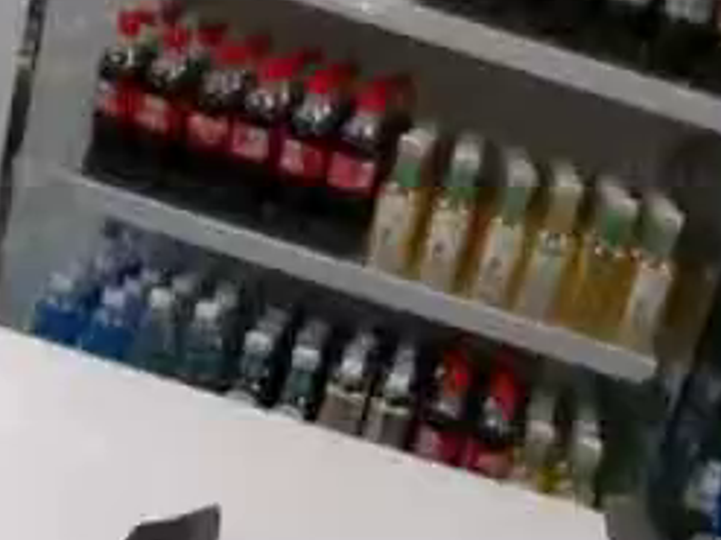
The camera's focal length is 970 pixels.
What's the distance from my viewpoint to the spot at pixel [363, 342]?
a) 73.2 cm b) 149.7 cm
b
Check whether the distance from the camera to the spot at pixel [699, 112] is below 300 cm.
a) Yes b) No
a
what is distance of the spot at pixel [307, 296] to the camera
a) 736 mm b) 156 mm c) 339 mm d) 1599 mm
d
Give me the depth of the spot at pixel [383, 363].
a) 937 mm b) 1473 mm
b
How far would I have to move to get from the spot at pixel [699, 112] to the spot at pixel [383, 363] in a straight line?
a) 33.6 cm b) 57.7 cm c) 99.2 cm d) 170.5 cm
b
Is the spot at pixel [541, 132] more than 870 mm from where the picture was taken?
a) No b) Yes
b
